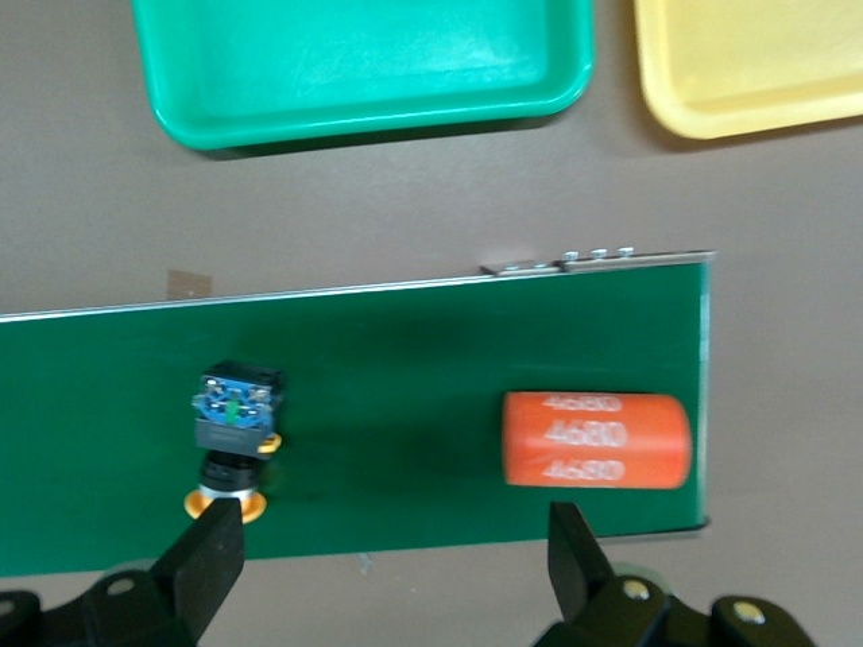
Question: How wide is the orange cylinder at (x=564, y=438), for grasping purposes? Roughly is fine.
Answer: Maybe 5 cm.

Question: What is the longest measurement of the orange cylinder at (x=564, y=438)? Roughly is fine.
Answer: I'd put the orange cylinder at (x=564, y=438) at 10 cm.

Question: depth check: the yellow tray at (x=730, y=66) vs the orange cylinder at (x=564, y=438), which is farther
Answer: It's the yellow tray.

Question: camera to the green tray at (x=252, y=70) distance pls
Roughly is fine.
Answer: 31 cm, roughly.

